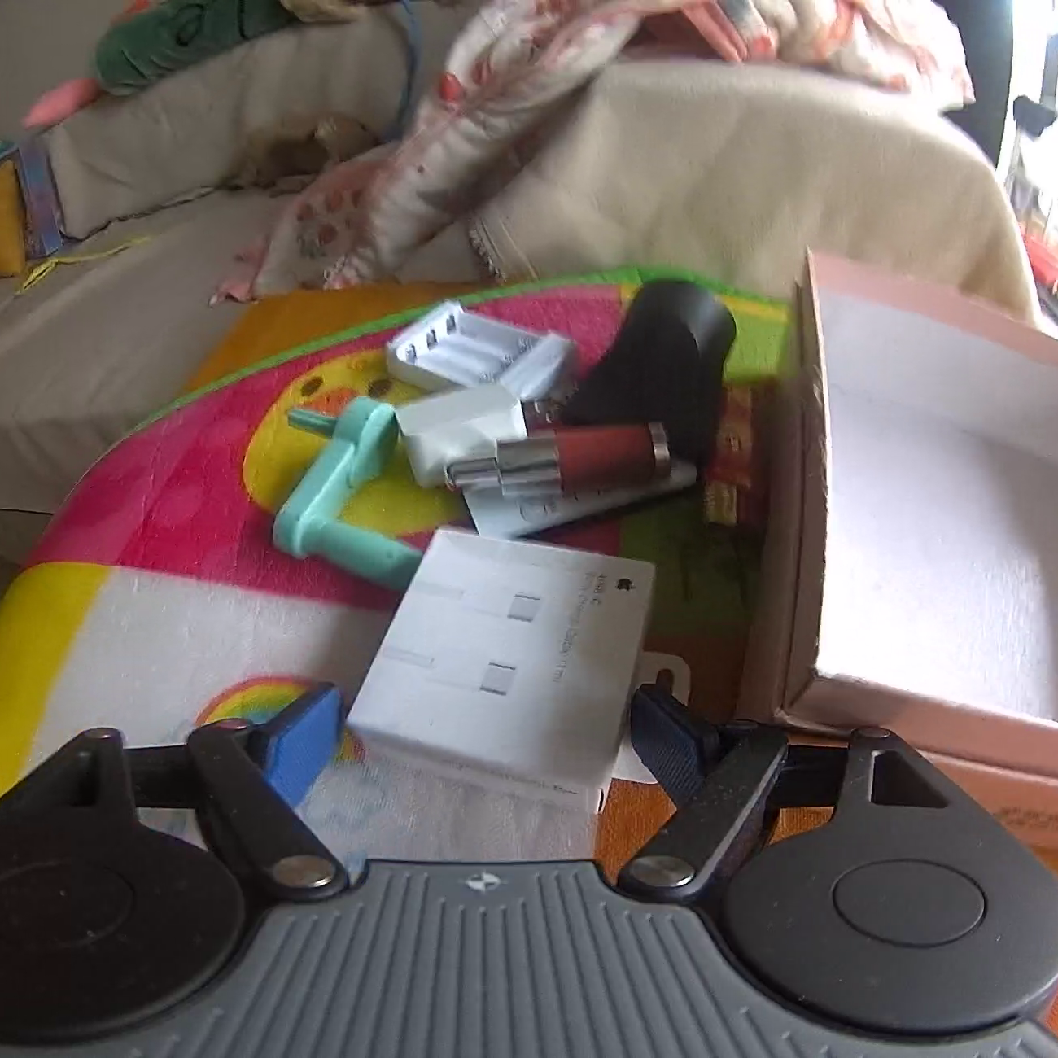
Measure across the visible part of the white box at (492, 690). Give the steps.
Real size ≈ 6.4 cm
Edge pixels: (472, 781), (527, 543)
Size in pixels = sqrt((527 - 472)^2 + (781 - 543)^2) = 244 px
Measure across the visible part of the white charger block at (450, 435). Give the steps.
Real size ≈ 4.3 cm
Edge pixels: (405, 449), (523, 413)
Size in pixels = sqrt((523 - 405)^2 + (449 - 413)^2) = 123 px
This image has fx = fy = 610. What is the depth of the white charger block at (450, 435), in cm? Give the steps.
Depth = focal length * real size / size in pixels = 610 * 4.3 / 123 = 21.3 cm
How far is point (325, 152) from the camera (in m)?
0.639
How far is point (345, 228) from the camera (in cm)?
53.5
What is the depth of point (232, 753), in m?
0.081
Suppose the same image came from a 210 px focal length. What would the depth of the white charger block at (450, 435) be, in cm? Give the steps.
Depth = focal length * real size / size in pixels = 210 * 4.3 / 123 = 7.3 cm
